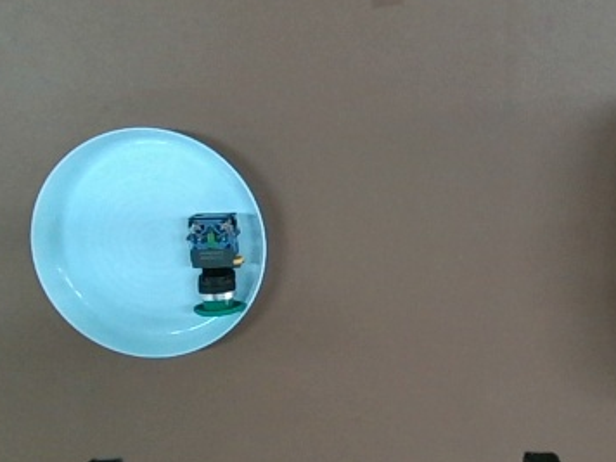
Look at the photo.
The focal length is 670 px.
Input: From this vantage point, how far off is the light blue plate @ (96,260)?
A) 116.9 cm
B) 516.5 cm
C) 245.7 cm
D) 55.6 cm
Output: D
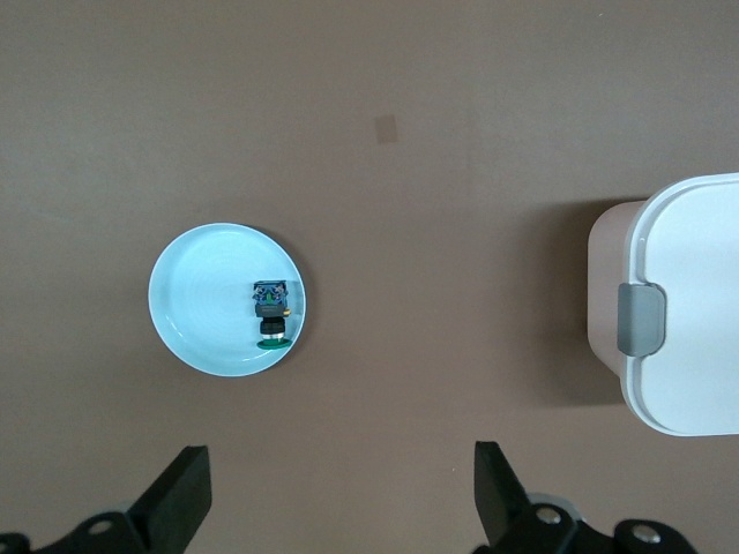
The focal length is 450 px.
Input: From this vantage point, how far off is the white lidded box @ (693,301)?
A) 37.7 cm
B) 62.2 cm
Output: A
